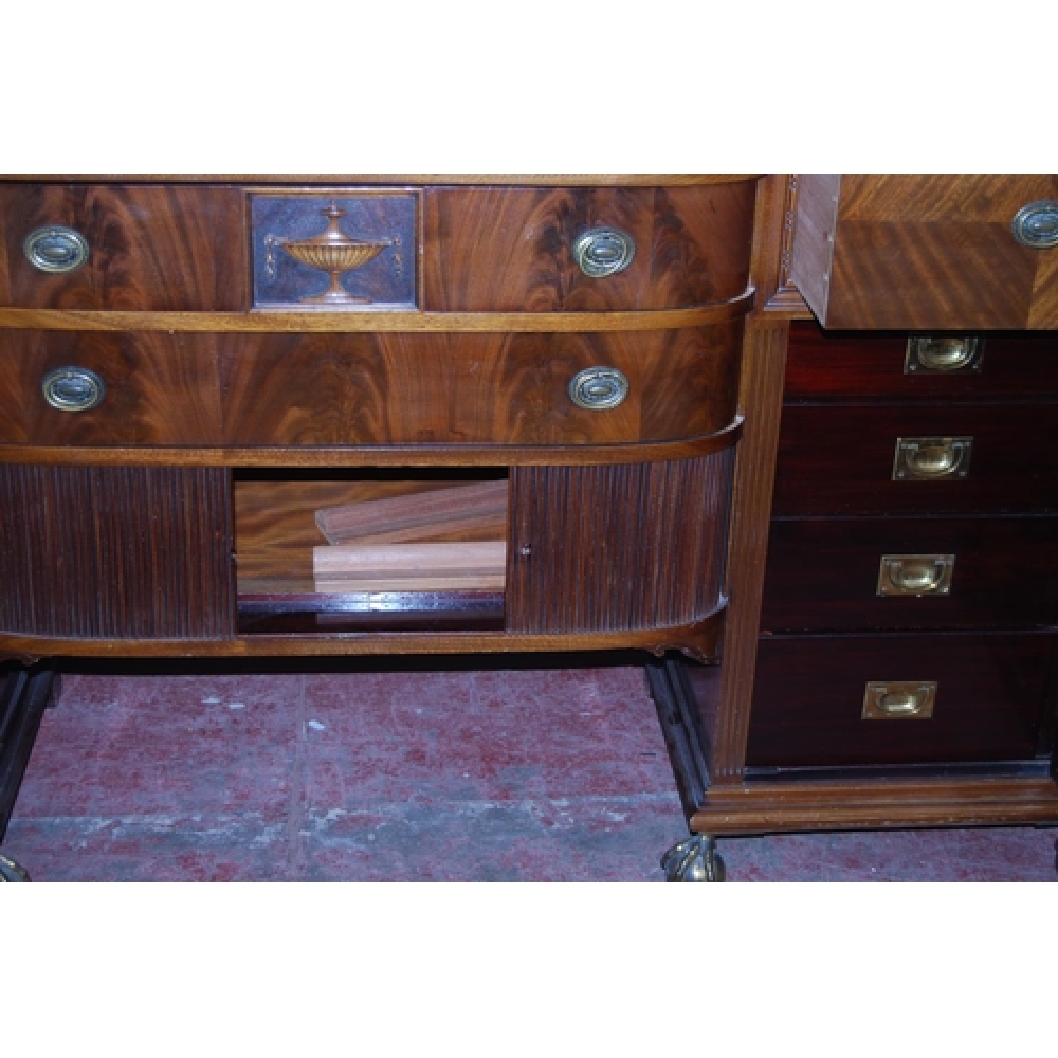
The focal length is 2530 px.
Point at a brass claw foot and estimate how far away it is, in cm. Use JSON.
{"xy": [695, 862], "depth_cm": 304.8}
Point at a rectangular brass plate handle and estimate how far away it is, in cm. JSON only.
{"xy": [915, 574], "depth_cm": 293.3}
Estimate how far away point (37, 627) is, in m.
2.888
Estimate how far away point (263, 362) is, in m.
2.756
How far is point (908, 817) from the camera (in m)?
3.054
